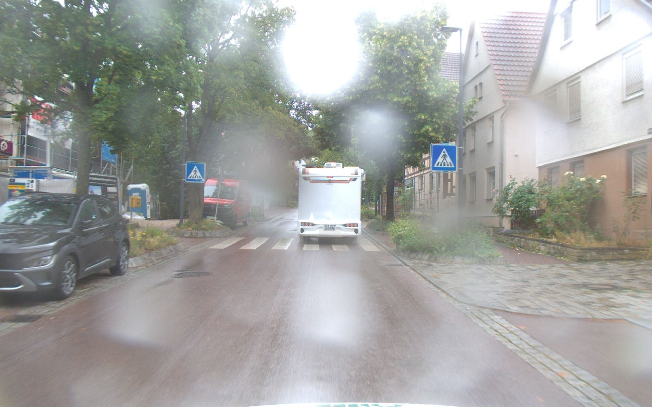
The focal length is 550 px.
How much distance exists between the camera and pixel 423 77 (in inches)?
953

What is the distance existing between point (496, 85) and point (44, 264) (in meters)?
22.1

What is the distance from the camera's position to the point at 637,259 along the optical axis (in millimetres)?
14036

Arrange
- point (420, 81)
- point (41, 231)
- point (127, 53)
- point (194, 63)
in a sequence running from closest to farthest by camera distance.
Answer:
point (41, 231) < point (127, 53) < point (194, 63) < point (420, 81)

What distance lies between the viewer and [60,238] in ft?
27.2

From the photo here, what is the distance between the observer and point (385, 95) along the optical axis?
2506 centimetres

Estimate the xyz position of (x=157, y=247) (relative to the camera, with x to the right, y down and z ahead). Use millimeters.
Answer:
(-4624, 1194, 14539)

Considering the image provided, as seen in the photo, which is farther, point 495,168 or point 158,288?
point 495,168

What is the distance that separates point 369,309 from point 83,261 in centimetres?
479

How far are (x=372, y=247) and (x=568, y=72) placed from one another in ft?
29.1

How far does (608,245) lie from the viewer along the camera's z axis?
1462cm

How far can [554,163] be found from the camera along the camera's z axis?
2010 cm

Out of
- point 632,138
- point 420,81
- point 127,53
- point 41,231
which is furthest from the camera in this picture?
point 420,81

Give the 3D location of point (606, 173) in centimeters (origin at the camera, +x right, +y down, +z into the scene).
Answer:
(844, -77, 1682)

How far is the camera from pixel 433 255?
47.9ft

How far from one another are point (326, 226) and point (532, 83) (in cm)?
990

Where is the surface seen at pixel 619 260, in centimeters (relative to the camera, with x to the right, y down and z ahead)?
(731, 147, 1390)

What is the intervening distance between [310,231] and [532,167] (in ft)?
37.2

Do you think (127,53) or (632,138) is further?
(632,138)

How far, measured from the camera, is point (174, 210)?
42304 mm

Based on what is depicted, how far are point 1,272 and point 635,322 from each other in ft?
28.7

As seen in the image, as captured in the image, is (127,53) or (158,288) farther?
(127,53)

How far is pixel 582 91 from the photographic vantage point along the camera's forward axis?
18.1 metres
